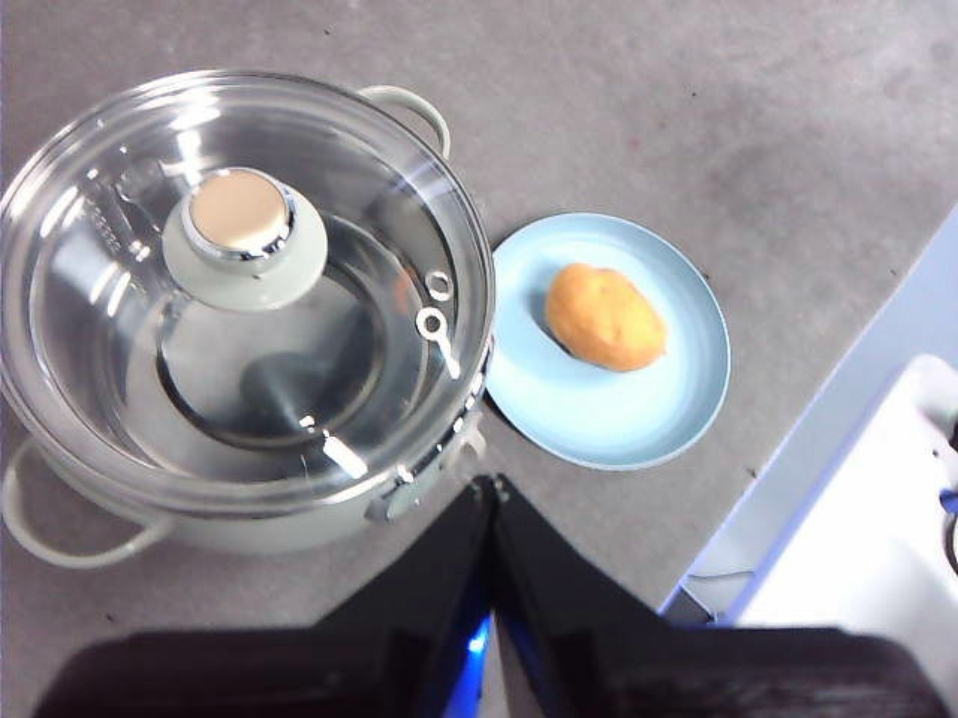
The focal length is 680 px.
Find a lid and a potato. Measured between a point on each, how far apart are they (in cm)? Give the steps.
Lid: pixel (361, 225), depth ≈ 44.4 cm
Potato: pixel (602, 314), depth ≈ 46.3 cm
Gap in the image plane ≈ 17.0 cm
Depth gap = 46.3 - 44.4 = 1.9 cm
Straight-line distance = sqrt(gap in the image plane^2 + depth gap^2) = sqrt(17.0^2 + 1.9^2) = 17.1 cm
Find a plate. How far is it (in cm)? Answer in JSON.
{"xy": [674, 406], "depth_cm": 50.4}
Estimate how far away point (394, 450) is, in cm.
33.1
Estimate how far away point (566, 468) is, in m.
0.48
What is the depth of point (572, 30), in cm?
63.0
